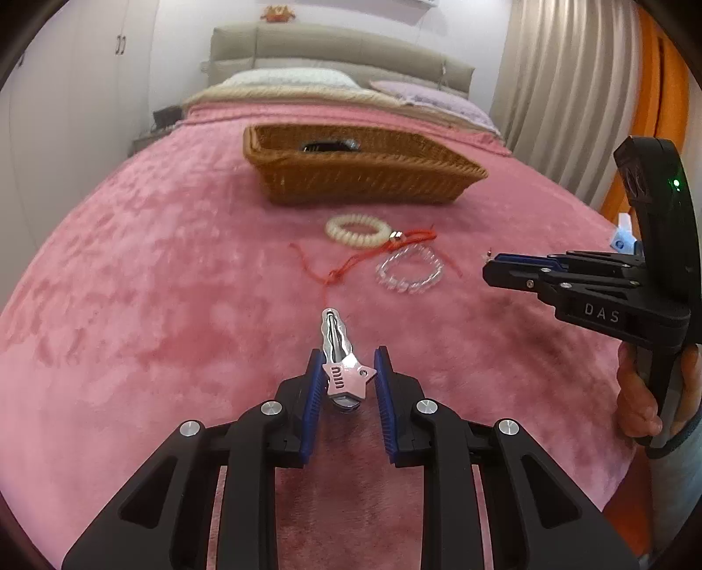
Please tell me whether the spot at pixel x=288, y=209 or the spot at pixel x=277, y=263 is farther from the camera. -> The spot at pixel x=288, y=209.
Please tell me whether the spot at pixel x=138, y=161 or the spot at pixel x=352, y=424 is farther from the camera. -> The spot at pixel x=138, y=161.
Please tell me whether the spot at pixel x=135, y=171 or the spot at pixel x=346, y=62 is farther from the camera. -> The spot at pixel x=346, y=62.
